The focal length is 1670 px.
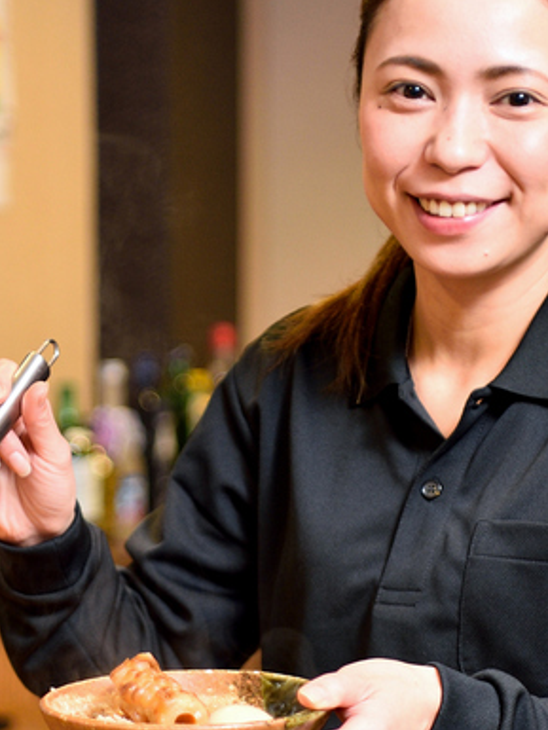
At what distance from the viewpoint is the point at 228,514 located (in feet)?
4.23

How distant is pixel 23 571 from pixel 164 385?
2.35 meters

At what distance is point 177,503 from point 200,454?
0.14 ft

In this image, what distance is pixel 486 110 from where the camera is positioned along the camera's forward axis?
1.10 meters

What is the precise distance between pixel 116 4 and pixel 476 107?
2.56 m

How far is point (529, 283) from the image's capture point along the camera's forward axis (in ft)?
3.94

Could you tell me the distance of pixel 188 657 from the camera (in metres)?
1.28

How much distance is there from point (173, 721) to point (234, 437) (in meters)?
0.39

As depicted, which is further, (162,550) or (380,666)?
(162,550)

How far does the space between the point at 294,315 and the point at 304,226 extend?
2.69 metres

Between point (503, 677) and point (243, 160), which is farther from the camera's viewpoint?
point (243, 160)

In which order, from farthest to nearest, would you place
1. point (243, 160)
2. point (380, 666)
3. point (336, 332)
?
point (243, 160) > point (336, 332) > point (380, 666)

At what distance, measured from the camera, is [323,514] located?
3.89ft

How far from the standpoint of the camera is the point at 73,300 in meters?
3.51

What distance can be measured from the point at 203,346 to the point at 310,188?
513 mm

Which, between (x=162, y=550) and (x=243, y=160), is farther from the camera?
(x=243, y=160)

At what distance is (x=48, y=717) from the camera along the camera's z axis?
955 millimetres

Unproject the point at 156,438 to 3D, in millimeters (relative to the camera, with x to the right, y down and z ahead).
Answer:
(-233, 147, 3306)

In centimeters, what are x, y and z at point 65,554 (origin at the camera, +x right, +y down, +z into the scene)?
(-15, 13, 118)

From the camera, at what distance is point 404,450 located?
1.19 meters

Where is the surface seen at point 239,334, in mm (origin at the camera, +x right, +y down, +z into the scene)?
(-83, -73, 4059)

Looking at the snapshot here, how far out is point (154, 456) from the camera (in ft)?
10.8

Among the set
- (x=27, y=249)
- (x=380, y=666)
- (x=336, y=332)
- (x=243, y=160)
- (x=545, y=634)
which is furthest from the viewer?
(x=243, y=160)
